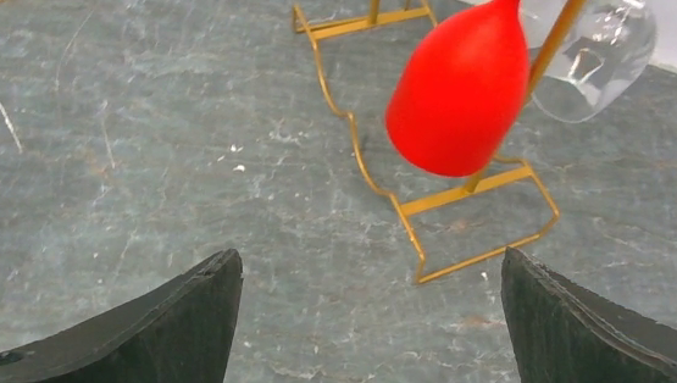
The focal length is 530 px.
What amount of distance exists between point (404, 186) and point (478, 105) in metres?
0.254

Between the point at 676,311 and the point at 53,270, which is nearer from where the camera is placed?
the point at 53,270

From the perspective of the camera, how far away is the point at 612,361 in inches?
3.03

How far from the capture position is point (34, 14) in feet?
2.030

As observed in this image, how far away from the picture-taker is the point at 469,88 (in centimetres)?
29.9

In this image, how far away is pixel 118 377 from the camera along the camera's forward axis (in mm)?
81

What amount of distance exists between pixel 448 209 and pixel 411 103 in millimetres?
237

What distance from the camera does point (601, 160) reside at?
594 mm

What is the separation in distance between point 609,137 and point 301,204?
379mm

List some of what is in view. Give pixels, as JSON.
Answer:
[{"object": "red glass", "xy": [464, 89]}]

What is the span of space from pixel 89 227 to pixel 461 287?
1.158 ft

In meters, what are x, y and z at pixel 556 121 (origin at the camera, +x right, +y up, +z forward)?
(0.262, 0.084, 0.615)

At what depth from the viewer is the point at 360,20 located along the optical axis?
25.60 inches

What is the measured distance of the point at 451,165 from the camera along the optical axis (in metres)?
0.342

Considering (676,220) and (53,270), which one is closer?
(53,270)

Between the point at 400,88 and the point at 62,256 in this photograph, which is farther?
the point at 62,256

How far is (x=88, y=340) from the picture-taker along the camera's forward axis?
0.085m

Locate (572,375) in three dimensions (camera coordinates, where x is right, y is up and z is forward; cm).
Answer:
(4.3, -3.4, 9.3)
